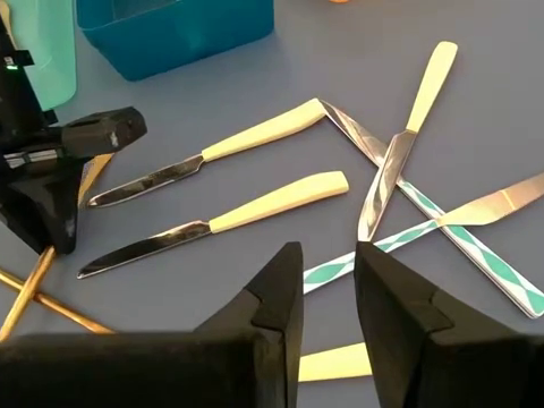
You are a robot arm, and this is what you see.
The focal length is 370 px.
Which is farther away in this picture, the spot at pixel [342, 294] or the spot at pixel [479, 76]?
spot at pixel [479, 76]

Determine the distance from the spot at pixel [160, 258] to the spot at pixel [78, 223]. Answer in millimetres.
85

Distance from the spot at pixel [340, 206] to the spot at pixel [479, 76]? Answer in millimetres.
179

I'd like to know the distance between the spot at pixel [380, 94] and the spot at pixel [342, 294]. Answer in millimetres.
183

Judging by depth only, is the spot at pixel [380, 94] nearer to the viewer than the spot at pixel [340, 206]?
no

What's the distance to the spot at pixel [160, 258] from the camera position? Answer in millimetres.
284

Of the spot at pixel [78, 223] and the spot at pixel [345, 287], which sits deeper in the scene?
spot at pixel [78, 223]

